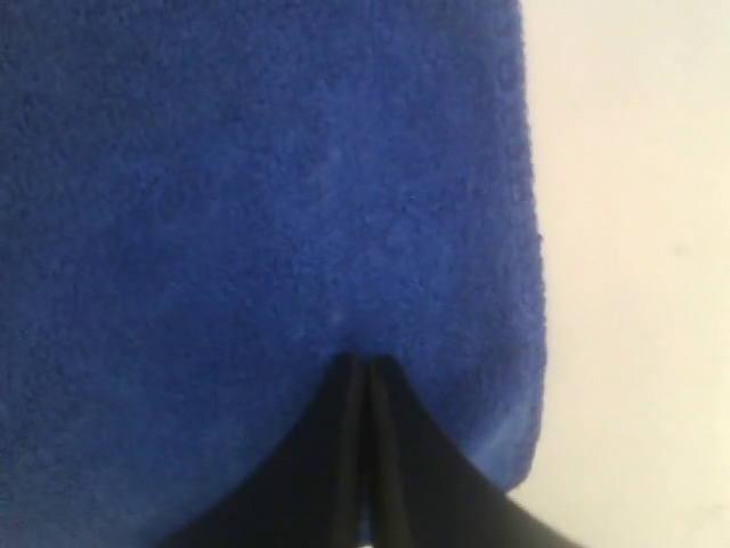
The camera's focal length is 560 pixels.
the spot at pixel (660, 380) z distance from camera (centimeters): 12.7
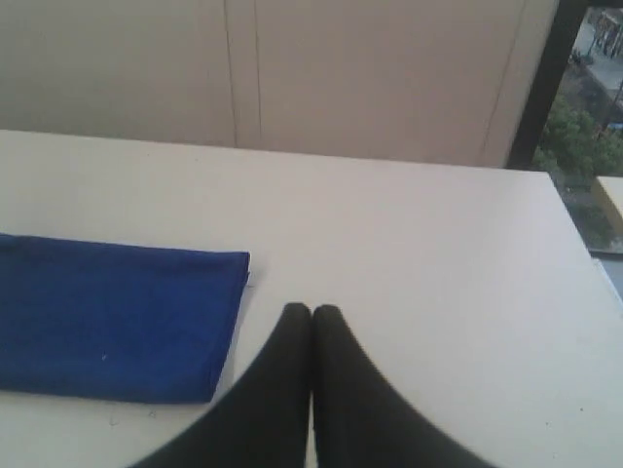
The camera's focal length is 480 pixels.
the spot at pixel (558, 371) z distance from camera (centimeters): 43.8
